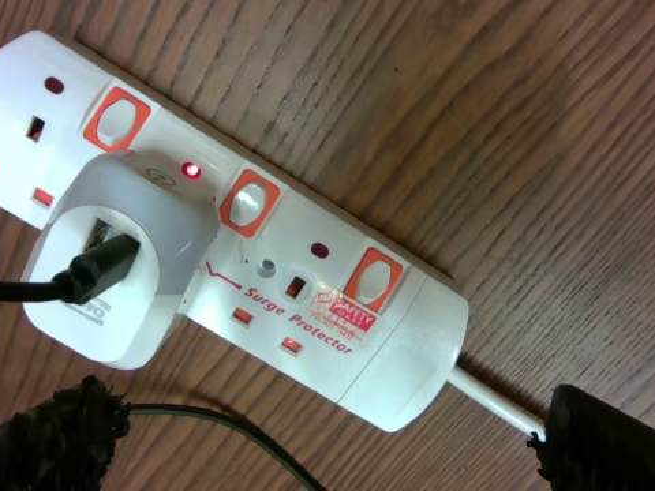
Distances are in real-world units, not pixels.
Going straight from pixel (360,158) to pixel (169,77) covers 8.1 cm.
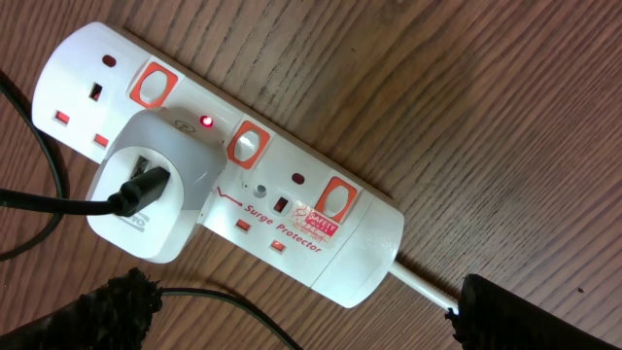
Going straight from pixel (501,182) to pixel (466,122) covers 4.3 cm.
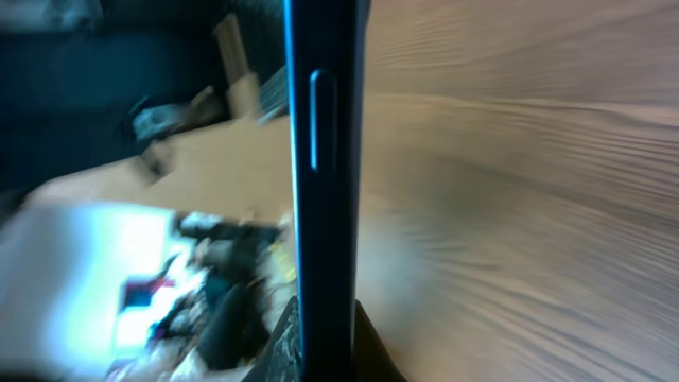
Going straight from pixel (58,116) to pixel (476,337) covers 38.2 cm.
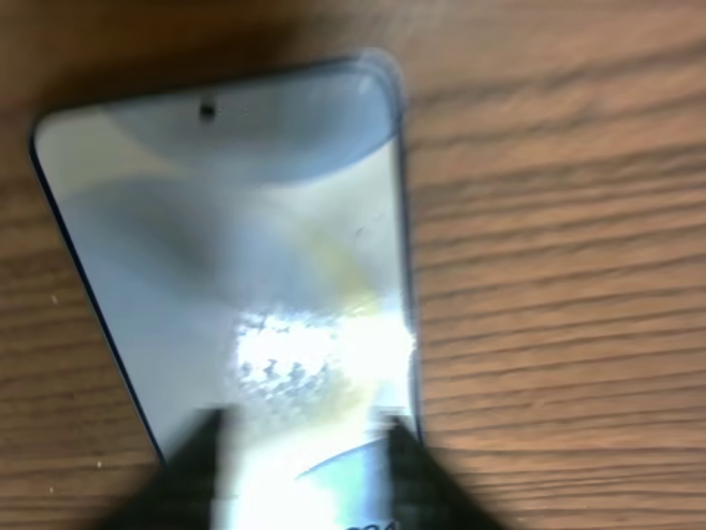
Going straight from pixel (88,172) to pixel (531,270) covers 10.7 cm.
